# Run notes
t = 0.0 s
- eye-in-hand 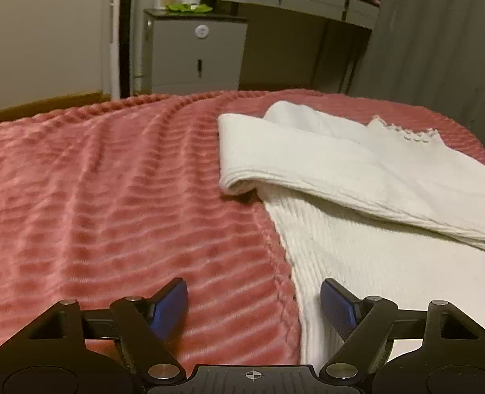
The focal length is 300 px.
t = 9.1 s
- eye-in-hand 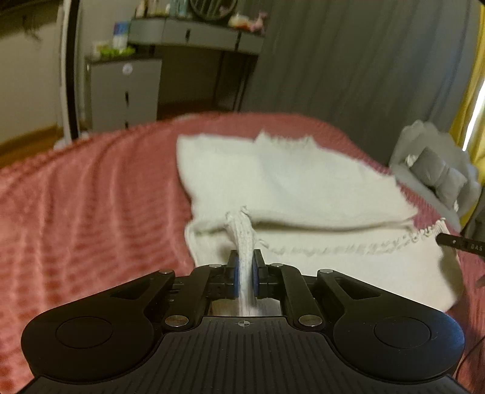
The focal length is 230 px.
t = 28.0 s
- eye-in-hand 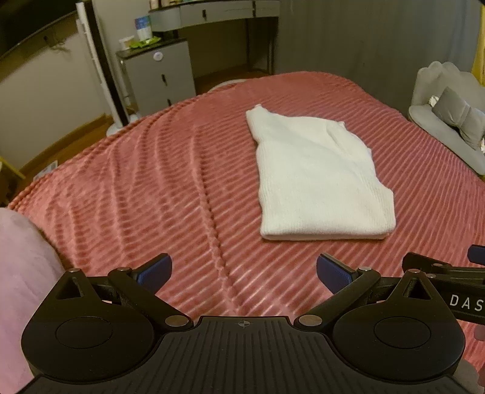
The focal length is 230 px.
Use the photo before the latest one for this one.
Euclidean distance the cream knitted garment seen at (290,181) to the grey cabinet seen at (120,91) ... 109.1 cm
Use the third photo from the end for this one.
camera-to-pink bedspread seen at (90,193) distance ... 20.9 cm
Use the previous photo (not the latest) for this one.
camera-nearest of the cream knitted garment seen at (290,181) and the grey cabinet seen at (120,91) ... the cream knitted garment
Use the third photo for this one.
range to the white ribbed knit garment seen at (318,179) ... 30.1 cm
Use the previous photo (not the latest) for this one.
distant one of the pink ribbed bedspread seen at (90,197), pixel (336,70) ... pixel (336,70)
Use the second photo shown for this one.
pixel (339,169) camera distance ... 40.9 cm
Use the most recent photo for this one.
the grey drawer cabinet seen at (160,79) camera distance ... 117.2 cm
